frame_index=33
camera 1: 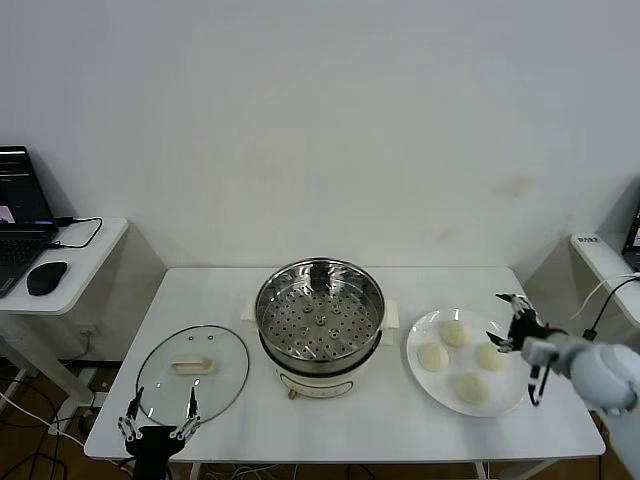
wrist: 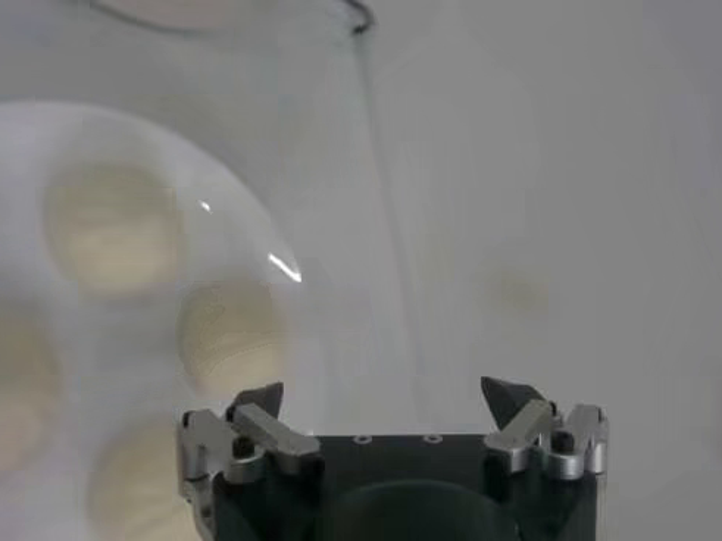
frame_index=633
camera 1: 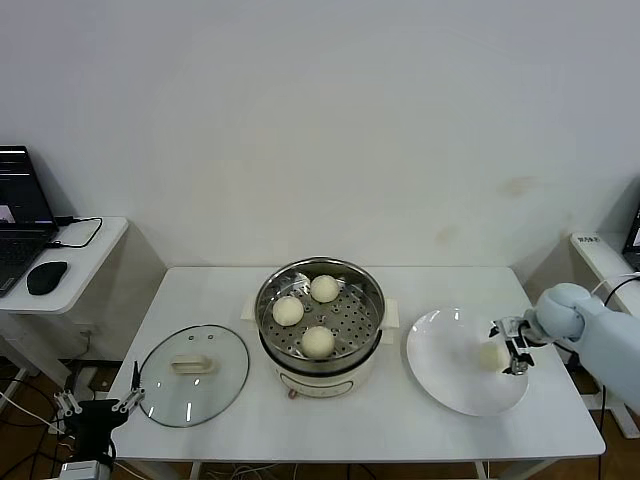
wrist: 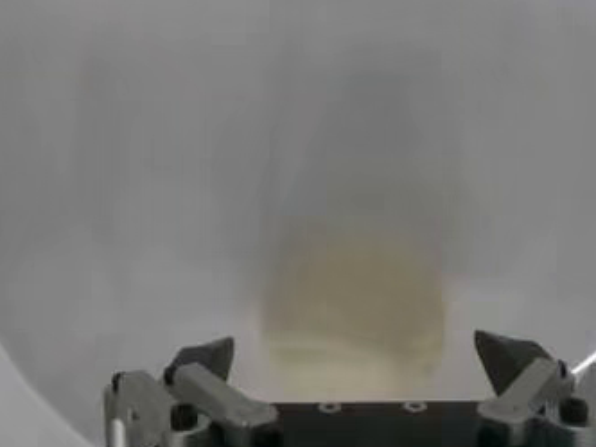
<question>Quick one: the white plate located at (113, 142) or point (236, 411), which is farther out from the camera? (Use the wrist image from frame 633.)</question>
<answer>The white plate located at (113, 142).</answer>
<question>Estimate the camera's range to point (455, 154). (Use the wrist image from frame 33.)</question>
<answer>21.8 inches.</answer>
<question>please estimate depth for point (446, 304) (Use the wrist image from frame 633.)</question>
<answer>10.8 inches.</answer>
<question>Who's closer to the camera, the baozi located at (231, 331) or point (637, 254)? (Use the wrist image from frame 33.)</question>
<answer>The baozi located at (231, 331).</answer>
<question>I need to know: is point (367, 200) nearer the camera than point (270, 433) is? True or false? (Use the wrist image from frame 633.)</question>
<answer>False.</answer>
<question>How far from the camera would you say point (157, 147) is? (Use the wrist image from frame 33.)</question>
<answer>12.8 inches.</answer>
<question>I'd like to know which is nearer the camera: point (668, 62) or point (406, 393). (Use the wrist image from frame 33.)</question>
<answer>Point (668, 62).</answer>
